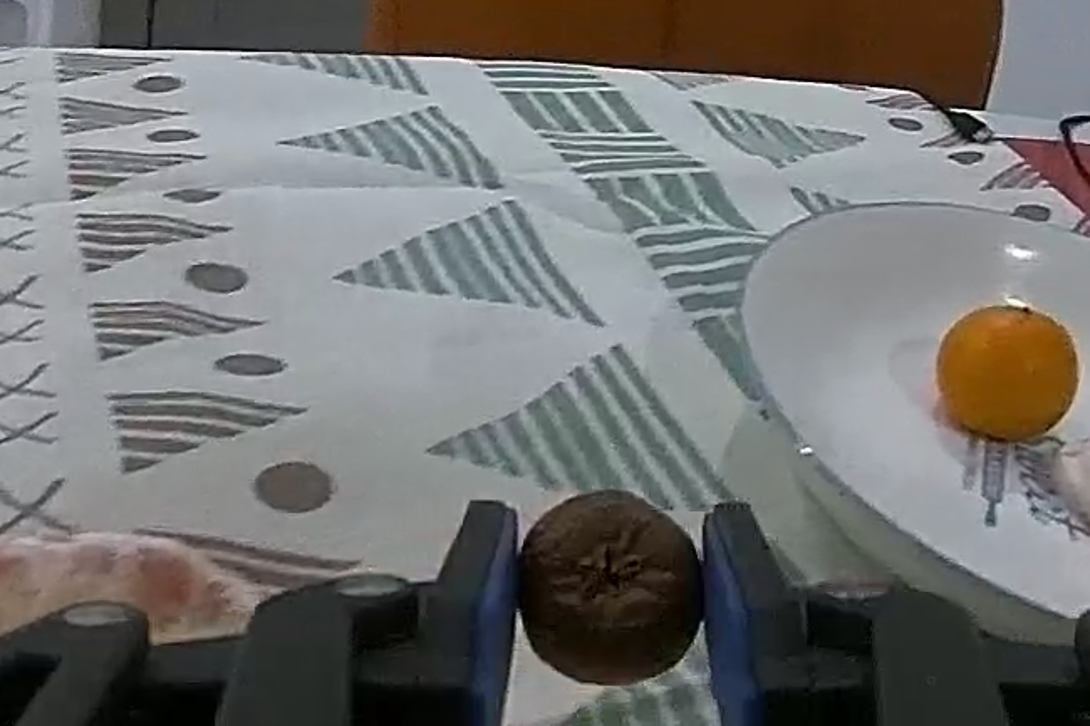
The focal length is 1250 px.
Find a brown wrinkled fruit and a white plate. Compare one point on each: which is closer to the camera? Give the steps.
Brown wrinkled fruit: at (607, 572), depth ≈ 13.1 cm
White plate: at (849, 300), depth ≈ 37.7 cm
Depths: 13.1 < 37.7
Closer to the camera: brown wrinkled fruit
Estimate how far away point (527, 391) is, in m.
0.338
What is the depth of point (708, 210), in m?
0.454
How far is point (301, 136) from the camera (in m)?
0.440
